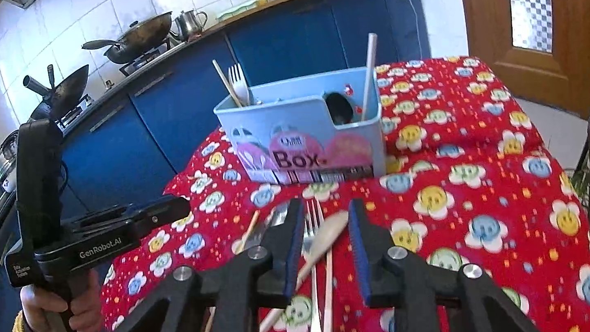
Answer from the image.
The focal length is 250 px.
To fit around the blue utensil box @ (x=284, y=139), the fingers should spread 12.7 centimetres.
In this photo, of the beige spoon and the blue utensil box @ (x=284, y=139), the more distant one is the blue utensil box.
The camera sees the wooden stick @ (x=373, y=37) at a depth of 24.8 centimetres.
